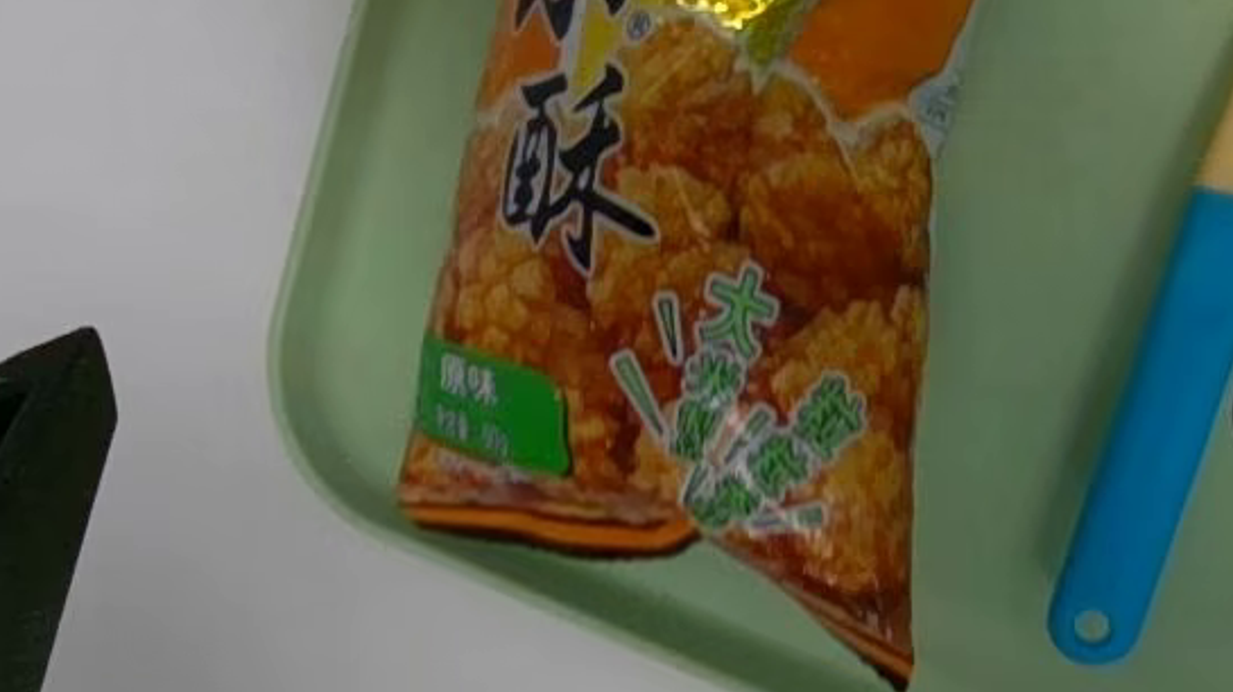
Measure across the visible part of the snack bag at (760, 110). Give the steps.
True span ≈ 7.2 cm
Edge pixels: (488, 62), (938, 142)
Apparent span = √((938 - 488)² + (142 - 62)²) = 457 px
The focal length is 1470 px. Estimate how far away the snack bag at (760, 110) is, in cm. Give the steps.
Distance from the camera = focal length × true span / apparent span = 1470 × 7.2 / 457 = 23.2 cm
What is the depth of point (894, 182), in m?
0.226
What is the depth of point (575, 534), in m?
0.252
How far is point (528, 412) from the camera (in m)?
0.234
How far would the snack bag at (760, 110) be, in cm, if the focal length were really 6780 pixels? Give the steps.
Distance from the camera = focal length × true span / apparent span = 6780 × 7.2 / 457 = 106.8 cm
